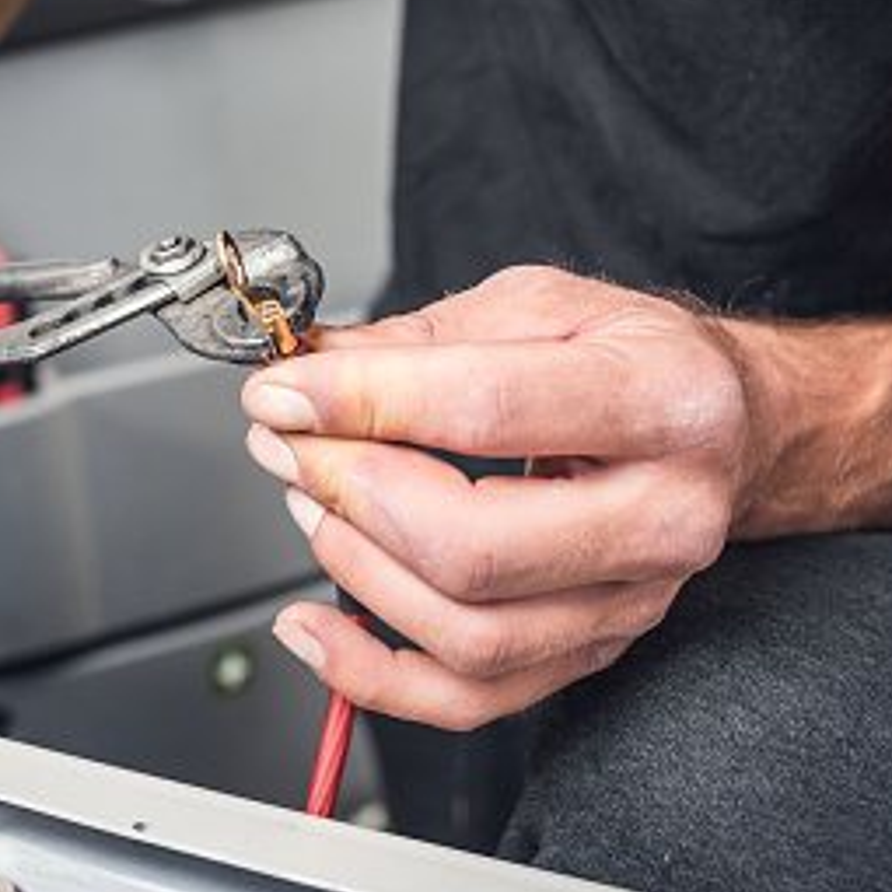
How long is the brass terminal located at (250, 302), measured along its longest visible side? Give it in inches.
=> 2.0
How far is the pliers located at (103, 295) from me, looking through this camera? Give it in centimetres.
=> 77.1
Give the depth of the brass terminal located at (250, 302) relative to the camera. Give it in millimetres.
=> 721
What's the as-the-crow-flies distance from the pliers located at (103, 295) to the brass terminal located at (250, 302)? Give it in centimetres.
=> 7.4
